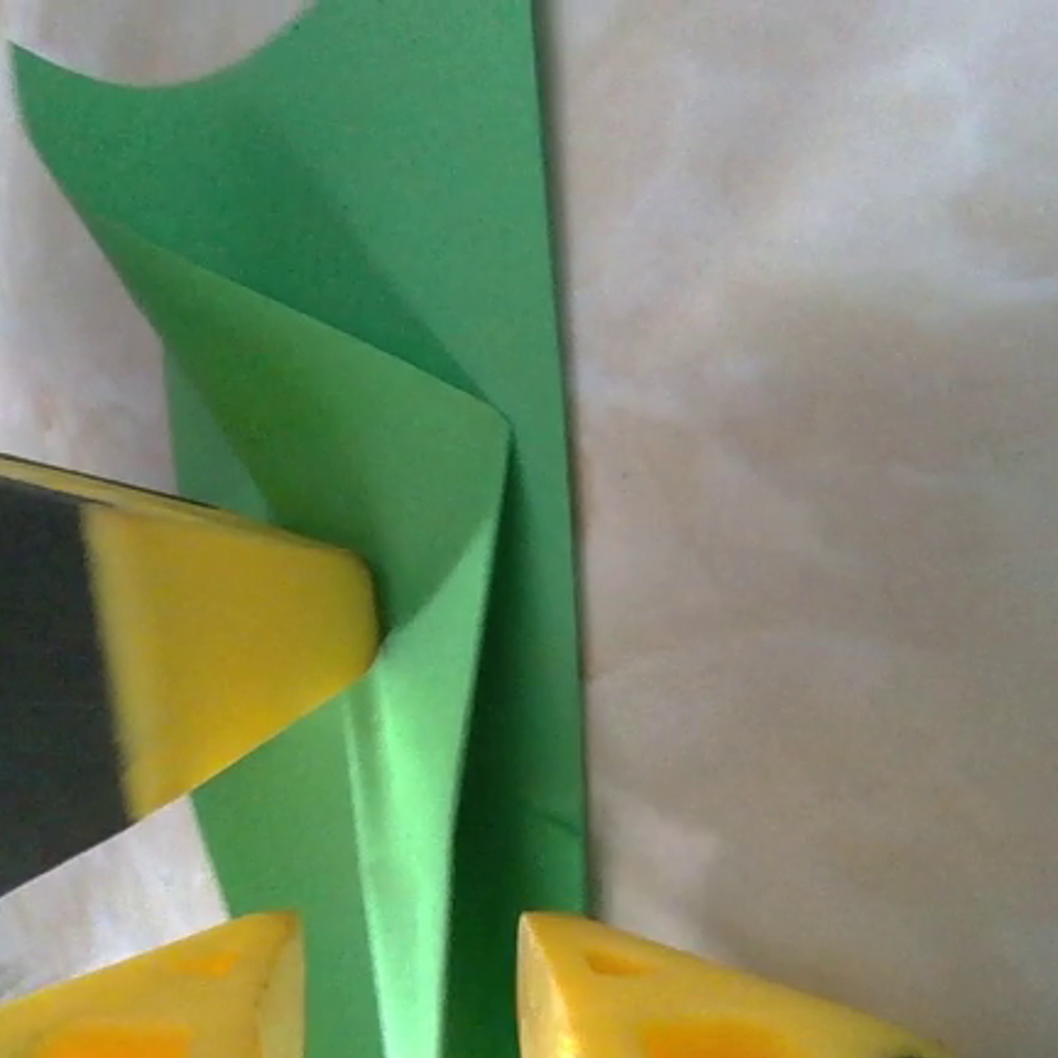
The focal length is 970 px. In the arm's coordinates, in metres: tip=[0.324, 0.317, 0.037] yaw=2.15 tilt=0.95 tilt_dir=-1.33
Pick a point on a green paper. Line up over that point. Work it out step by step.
Green paper: pixel (322, 214)
Where the gripper would land: (581, 891)
Offset right in the image ≈ -0.048 m
Offset up in the image ≈ 0.079 m
Image right, in the arm's axes = (cos(yaw), sin(yaw)) = (cos(2.15), sin(2.15)) = (-0.547, 0.837)
Image up, in the arm's axes = (-sin(yaw), cos(yaw)) = (-0.837, -0.547)
Move = offset right × image right + offset up × image up = -0.048 × (-0.547, 0.837) + 0.079 × (-0.837, -0.547) = (-0.040, -0.083) m
Target = tip + move = (0.324, 0.317) + (-0.040, -0.083) = (0.284, 0.234) m
Length of the move = √((-0.040)² + (-0.083)²) = 0.092 m
Lined up before the move (within 0.02 m)? 0.092 ≥ 0.02, so no
